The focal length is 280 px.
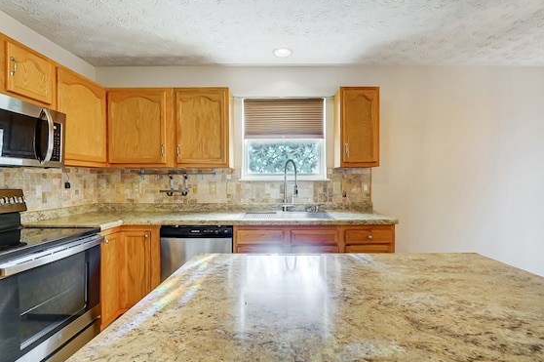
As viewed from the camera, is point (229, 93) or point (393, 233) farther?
point (229, 93)

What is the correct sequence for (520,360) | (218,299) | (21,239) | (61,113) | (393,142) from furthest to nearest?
(393,142)
(61,113)
(21,239)
(218,299)
(520,360)

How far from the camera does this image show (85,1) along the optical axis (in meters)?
1.98

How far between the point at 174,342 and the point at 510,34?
3255 millimetres

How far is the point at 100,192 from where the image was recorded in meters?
3.08

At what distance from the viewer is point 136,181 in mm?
3071

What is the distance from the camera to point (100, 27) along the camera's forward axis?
2309mm

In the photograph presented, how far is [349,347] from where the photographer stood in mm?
526

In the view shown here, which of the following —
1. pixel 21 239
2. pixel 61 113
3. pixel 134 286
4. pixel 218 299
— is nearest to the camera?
pixel 218 299

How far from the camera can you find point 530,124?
298cm

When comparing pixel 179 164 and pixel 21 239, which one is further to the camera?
pixel 179 164

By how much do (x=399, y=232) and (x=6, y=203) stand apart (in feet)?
11.0

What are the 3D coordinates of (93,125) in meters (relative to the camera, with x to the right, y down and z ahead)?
(-1.58, -0.49, 2.55)

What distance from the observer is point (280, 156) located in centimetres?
317

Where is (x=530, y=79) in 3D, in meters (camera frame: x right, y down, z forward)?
(2.80, -1.09, 2.98)

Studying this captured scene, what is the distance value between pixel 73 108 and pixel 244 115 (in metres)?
1.52

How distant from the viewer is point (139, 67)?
3.09 metres

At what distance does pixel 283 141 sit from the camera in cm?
317

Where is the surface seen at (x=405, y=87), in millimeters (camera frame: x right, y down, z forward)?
(1440, -1008, 3021)

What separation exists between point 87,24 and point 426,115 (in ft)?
10.6

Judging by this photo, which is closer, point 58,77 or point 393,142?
point 58,77

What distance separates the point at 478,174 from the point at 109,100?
384 centimetres

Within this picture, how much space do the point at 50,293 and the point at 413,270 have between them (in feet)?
6.46
